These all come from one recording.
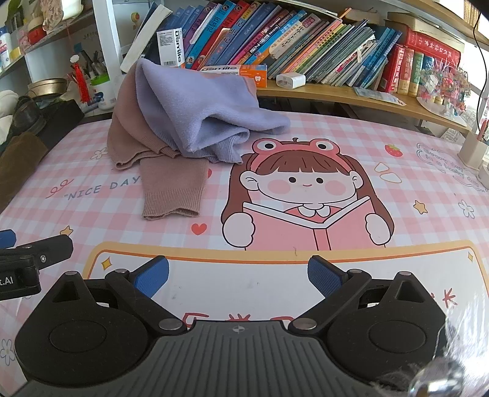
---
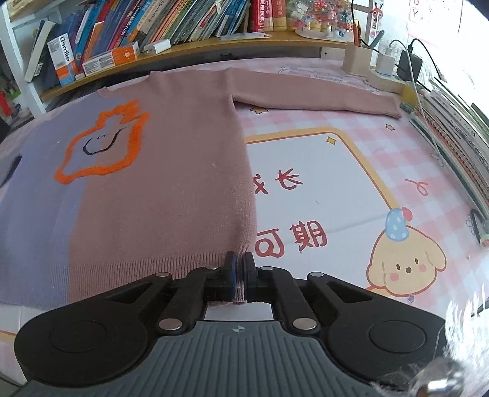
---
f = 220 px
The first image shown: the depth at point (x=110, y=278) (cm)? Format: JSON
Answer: {"value_cm": 8}
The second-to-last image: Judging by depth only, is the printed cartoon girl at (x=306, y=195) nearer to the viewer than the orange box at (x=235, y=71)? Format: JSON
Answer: {"value": true}
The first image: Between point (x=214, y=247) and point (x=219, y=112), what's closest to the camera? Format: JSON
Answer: {"value": "point (x=214, y=247)"}
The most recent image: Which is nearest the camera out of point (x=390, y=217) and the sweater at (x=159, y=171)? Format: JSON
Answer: {"value": "point (x=390, y=217)"}
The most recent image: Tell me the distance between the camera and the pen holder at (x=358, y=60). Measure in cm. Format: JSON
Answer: {"value_cm": 37}
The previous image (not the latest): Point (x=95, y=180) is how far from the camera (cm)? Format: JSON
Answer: {"value_cm": 32}
